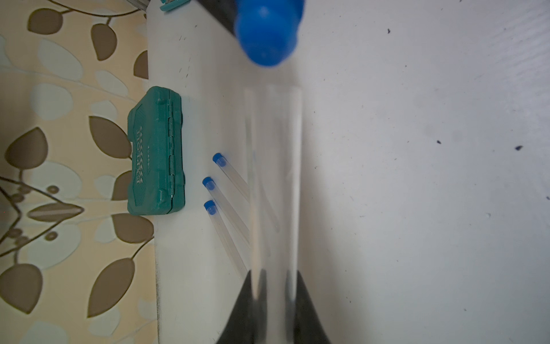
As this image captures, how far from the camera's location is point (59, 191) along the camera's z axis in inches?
16.09

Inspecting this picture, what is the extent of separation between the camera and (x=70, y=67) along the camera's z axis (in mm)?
460

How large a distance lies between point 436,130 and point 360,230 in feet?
0.326

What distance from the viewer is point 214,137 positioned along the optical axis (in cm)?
33.7

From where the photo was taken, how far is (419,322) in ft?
0.500

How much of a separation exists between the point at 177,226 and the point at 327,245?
0.341 meters

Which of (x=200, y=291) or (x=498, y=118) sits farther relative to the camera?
(x=200, y=291)

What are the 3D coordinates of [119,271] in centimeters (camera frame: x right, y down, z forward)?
(-36.9, 22.2, 45.6)

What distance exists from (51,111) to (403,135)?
663mm

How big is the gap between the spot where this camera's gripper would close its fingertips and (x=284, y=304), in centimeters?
2.5

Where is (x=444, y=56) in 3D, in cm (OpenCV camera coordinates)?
(13.2, -8.3, 14.8)

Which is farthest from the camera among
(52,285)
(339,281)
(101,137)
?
(101,137)

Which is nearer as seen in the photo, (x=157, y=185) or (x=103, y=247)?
(x=157, y=185)

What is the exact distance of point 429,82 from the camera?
153 millimetres

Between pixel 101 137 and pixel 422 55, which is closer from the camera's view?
pixel 422 55

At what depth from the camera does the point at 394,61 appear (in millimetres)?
169

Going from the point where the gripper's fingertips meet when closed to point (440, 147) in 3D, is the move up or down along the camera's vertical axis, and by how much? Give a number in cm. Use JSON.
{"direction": "up", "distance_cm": 6.8}

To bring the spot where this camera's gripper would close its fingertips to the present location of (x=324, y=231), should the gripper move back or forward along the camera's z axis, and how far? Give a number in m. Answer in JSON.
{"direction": "forward", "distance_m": 0.109}

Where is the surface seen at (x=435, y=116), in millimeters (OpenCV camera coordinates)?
(126, -41, 150)

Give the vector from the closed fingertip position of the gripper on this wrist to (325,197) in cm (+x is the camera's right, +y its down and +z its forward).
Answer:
(5.5, -2.5, 11.0)

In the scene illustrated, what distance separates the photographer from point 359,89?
0.612ft

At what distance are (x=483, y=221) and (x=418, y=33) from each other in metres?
0.144

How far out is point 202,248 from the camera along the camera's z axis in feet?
1.153

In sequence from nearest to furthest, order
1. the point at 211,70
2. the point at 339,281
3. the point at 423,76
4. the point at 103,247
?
the point at 423,76, the point at 339,281, the point at 211,70, the point at 103,247

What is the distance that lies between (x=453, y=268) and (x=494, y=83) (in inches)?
4.94

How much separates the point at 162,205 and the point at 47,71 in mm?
408

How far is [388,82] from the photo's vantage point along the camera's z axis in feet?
0.561
